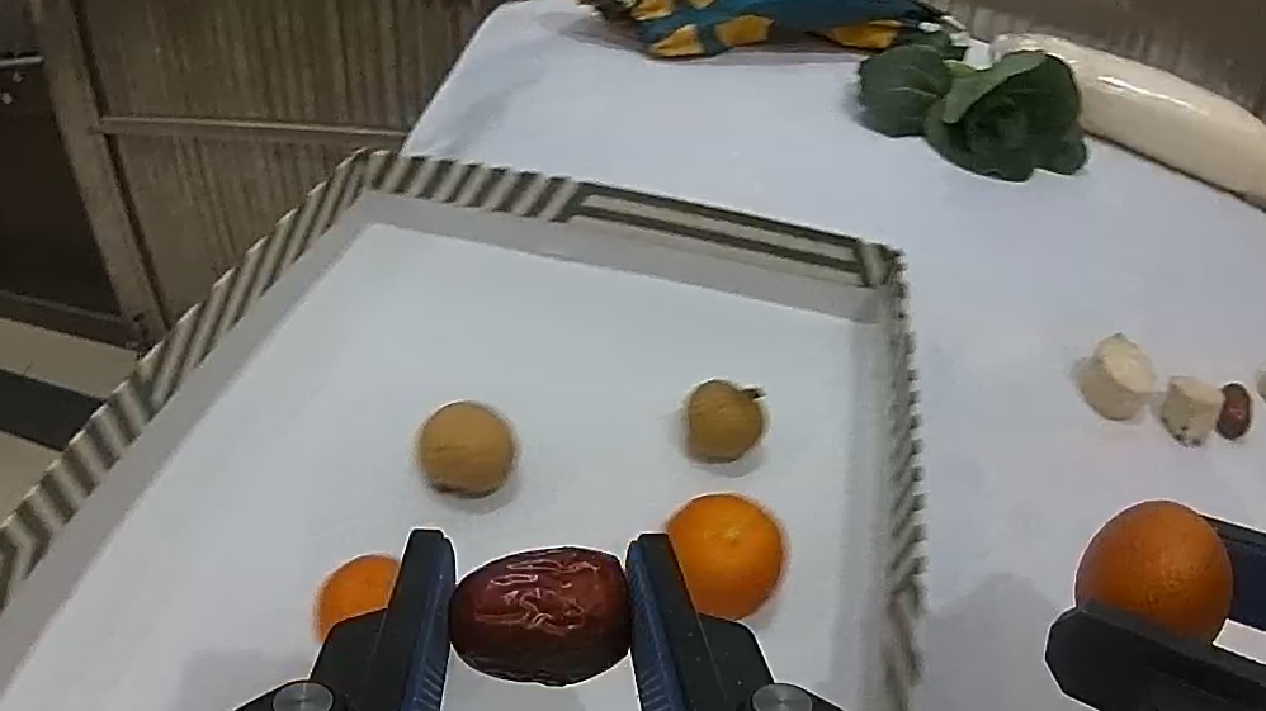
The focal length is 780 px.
To narrow the gap between the wrinkly red date and the small brown fruit at column 724, row 418 by nudging only the small brown fruit at column 724, row 418, which side of the small brown fruit at column 724, row 418 do you touch, left or right, in the camera's view?

right

Which side of the wrinkly red date would I tap, left or right as seen in the image, to move it farther from the small brown fruit at column 724, row 418?

right

